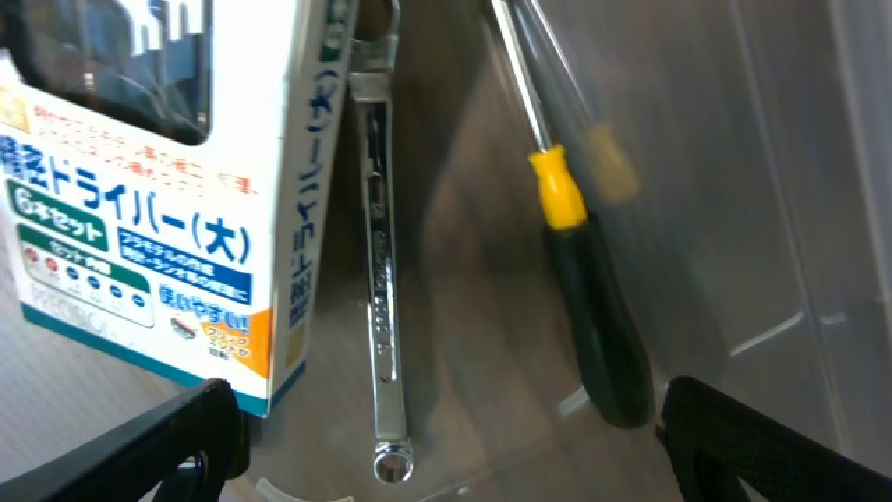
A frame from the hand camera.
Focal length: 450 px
### If you start at the slim metal wrench at pixel (372, 55) and move toward the screwdriver at pixel (611, 356) in the picture, do you go down or up?
1: up
2: down
2: down

### Relative to the photo, should the yellow handle at pixel (559, 190) be pushed down or up so it arrives at the slim metal wrench at pixel (372, 55)?
1: down
2: up
2: up

### Compared with the yellow handle at pixel (559, 190), is the slim metal wrench at pixel (372, 55) further right or left in the photo?
1: right
2: left
2: left

### From the camera's view, to reach the slim metal wrench at pixel (372, 55), which way must the screwdriver at pixel (611, 356) travel horizontally?
1: left
2: right
1: left

